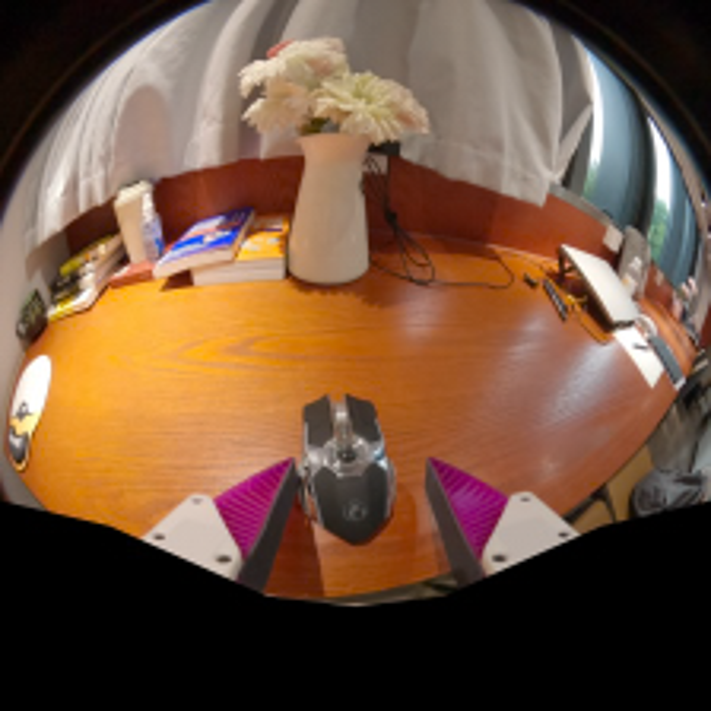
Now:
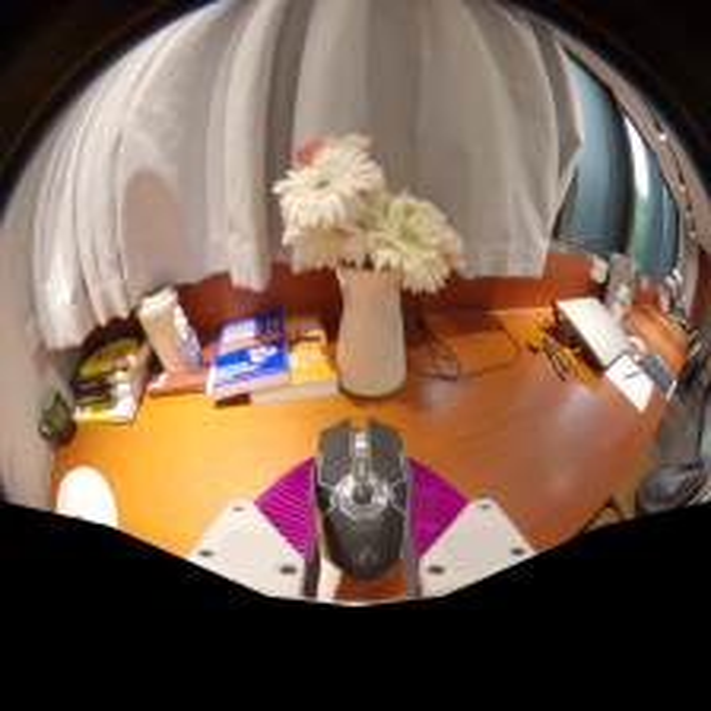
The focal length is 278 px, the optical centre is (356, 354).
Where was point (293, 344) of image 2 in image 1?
[253, 233]
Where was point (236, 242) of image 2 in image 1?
[205, 126]
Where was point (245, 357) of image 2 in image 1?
[200, 240]
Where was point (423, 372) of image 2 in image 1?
[390, 272]
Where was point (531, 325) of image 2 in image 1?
[532, 265]
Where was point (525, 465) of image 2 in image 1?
[504, 390]
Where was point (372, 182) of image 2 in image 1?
[325, 56]
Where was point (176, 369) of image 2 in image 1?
[139, 259]
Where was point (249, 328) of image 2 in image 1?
[215, 221]
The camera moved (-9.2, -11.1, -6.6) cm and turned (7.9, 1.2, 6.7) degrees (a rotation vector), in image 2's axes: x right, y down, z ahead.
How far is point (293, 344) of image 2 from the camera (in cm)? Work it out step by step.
Same point in image 1: (253, 233)
Lens distortion: too large to triangulate
Depth by eye ≈ 51.9 cm
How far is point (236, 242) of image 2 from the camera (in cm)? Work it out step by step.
Same point in image 1: (205, 126)
Lens distortion: too large to triangulate
Depth by eye ≈ 34.8 cm
